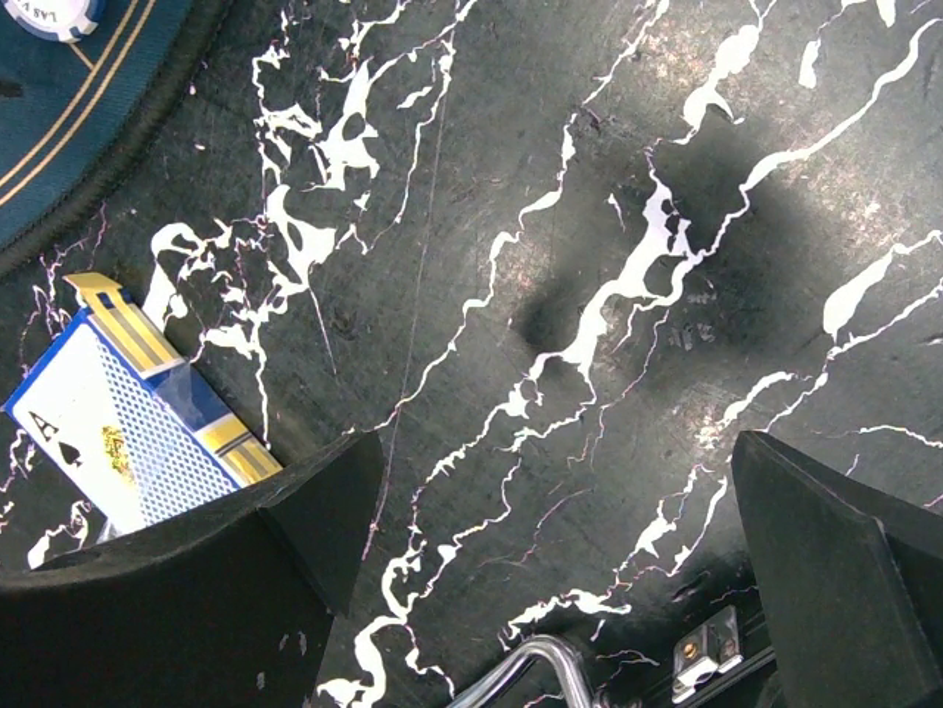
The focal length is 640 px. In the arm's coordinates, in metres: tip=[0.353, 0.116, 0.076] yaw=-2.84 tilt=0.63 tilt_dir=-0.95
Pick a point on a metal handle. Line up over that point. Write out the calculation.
Metal handle: at (547, 648)
Where the gripper would land: (597, 367)
Gap right in the image ≈ -0.016 m
Gap up in the image ≈ -0.105 m
Image right, in the arm's axes = (cos(yaw), sin(yaw)) = (cos(-2.84), sin(-2.84)) = (-0.955, -0.297)
Image up, in the arm's axes = (-sin(yaw), cos(yaw)) = (0.297, -0.955)
Move = gap right × image right + gap up × image up = -0.016 × (-0.955, -0.297) + (-0.105) × (0.297, -0.955) = (-0.016, 0.105) m
New position = tip + move = (0.353, 0.116) + (-0.016, 0.105) = (0.337, 0.221) m
Distance to move = √((-0.016)² + 0.105²) = 0.106 m
Already lined up (within 0.02 m)? 0.106 ≥ 0.02, so no
